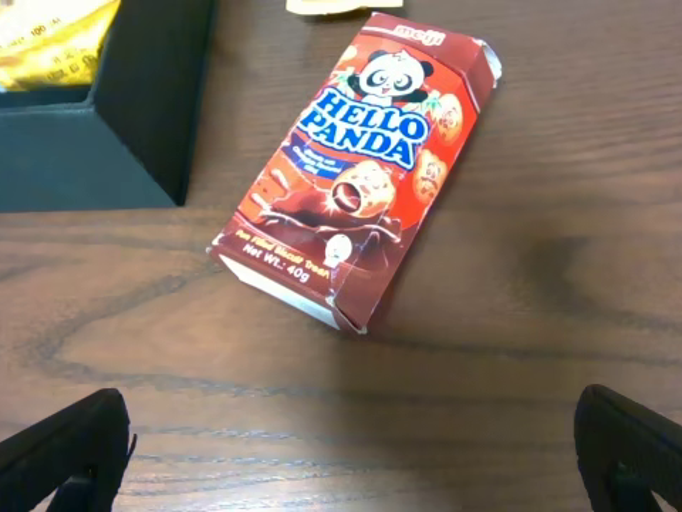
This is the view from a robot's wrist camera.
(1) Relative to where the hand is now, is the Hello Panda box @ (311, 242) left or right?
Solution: Left
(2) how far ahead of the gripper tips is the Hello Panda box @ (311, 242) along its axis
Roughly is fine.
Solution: ~0.09m
